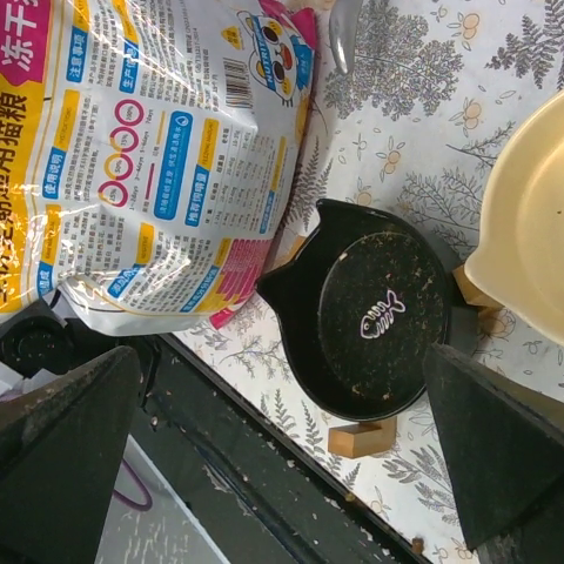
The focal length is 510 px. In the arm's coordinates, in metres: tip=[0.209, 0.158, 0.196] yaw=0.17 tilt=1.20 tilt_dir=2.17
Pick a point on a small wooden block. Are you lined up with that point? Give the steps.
Small wooden block: pixel (361, 440)
Where the gripper would land if lowered vertically: (538, 351)
Error right in the image ≈ -0.094 m
Error up in the image ≈ -0.054 m
Image right, in the arm's axes = (cos(yaw), sin(yaw)) = (cos(0.17), sin(0.17)) = (0.986, 0.169)
Image up, in the arm's axes = (-sin(yaw), cos(yaw)) = (-0.169, 0.986)
Move = error right * image right + error up * image up = -0.094 * (0.986, 0.169) + (-0.054) * (-0.169, 0.986) = (-0.084, -0.069) m
New position = tip + move = (0.209, 0.158) + (-0.084, -0.069) = (0.125, 0.089) m
Distance to move = sqrt((-0.084)^2 + (-0.069)^2) = 0.109 m
Lined up (within 0.02 m)? 0.109 >= 0.02, so no
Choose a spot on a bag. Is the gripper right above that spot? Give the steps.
Bag: pixel (101, 116)
Where the gripper would land if lowered vertically: (538, 351)
Error right in the image ≈ -0.177 m
Error up in the image ≈ 0.141 m
Image right, in the arm's axes = (cos(yaw), sin(yaw)) = (cos(0.17), sin(0.17)) = (0.986, 0.169)
Image up, in the arm's axes = (-sin(yaw), cos(yaw)) = (-0.169, 0.986)
Move = error right * image right + error up * image up = -0.177 * (0.986, 0.169) + 0.141 * (-0.169, 0.986) = (-0.198, 0.109) m
New position = tip + move = (0.209, 0.158) + (-0.198, 0.109) = (0.011, 0.267) m
Distance to move = sqrt((-0.198)^2 + 0.109^2) = 0.226 m
Lined up (within 0.02 m)? 0.226 >= 0.02, so no
